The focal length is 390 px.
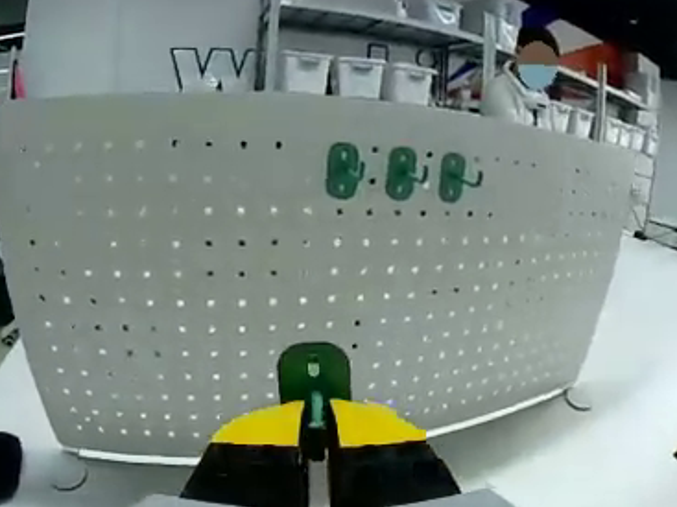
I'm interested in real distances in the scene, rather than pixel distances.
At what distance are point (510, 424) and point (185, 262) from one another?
45.6 centimetres

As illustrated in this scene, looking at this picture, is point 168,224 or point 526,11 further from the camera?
point 526,11

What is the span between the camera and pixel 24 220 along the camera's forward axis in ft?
0.794

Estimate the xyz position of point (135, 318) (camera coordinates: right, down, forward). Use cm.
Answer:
(-17.0, 5.8, 29.6)

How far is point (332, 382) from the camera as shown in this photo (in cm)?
12.6

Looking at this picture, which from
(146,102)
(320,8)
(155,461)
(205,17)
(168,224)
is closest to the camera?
(146,102)

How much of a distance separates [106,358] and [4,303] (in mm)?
1800

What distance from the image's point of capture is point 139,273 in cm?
28.5

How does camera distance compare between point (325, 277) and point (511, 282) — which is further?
point (511, 282)

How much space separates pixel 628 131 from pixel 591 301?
150.45 inches

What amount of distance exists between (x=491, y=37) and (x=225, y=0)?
187.2 cm

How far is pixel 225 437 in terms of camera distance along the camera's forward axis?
87mm

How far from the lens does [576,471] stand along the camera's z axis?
14.34 inches

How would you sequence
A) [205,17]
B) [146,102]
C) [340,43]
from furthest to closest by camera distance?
[340,43] → [205,17] → [146,102]

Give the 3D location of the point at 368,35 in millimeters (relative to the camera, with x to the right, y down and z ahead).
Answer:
(248, -1644, 2640)

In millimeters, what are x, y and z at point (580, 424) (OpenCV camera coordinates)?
(348, 252, 443)

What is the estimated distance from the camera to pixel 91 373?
0.300 metres

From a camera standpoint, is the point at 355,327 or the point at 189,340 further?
the point at 355,327

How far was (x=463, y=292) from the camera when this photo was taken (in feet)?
1.250

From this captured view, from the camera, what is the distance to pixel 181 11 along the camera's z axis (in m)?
2.157

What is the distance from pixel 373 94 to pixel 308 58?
1.548 ft

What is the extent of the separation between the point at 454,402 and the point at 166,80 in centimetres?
264.9

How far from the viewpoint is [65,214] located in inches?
9.91
